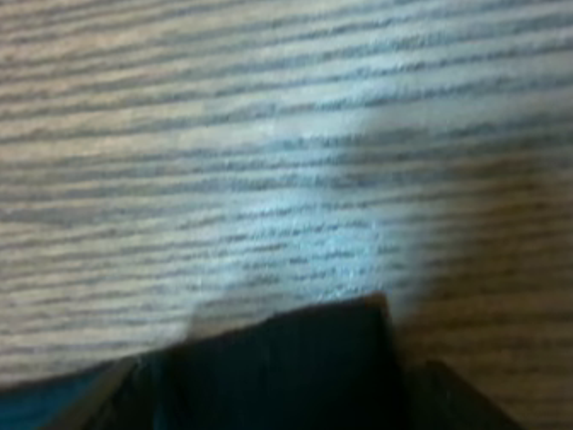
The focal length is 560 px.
Pixel x=92, y=48 appears at a camera distance of 12 centimetres.
In this image, the depth of pixel x=178, y=60 is roughly 11 centimetres.
The distance from the camera to pixel x=328, y=92 comes out to 11 centimetres.
Pixel x=191, y=152 lies at roughly 11 centimetres from the camera.
